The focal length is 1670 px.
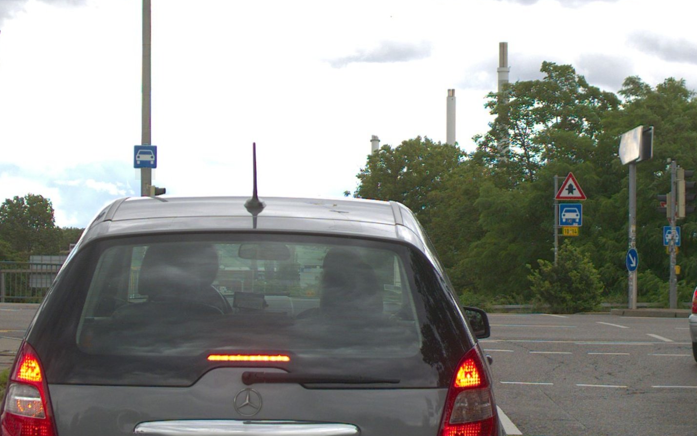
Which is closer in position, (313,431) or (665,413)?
(313,431)

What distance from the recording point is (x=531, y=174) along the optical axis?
241 ft

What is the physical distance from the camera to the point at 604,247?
55320 mm

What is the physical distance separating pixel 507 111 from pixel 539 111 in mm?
1430

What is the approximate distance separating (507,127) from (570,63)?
435cm

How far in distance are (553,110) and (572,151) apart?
37.3 ft

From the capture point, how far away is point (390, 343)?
5.20m

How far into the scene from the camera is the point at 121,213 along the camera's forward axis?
5.69m

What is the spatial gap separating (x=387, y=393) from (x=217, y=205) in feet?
4.59

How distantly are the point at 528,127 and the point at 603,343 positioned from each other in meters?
53.0

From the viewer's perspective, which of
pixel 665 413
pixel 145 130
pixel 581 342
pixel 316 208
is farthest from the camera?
pixel 145 130

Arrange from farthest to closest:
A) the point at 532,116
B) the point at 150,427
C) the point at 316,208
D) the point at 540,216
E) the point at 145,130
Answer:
the point at 532,116 → the point at 540,216 → the point at 145,130 → the point at 316,208 → the point at 150,427

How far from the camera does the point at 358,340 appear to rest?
5546 millimetres

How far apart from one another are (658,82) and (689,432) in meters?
49.9

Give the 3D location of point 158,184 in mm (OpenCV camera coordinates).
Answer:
(-5230, -922, 46174)

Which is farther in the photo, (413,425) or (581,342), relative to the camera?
(581,342)

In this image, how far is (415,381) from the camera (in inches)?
201

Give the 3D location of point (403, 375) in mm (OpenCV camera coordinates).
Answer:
(169, 483, 5168)

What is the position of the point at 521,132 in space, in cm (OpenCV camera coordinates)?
(775, -383, 7520)

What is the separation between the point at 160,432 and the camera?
16.6ft

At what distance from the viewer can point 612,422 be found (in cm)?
1279

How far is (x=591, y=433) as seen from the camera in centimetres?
1211
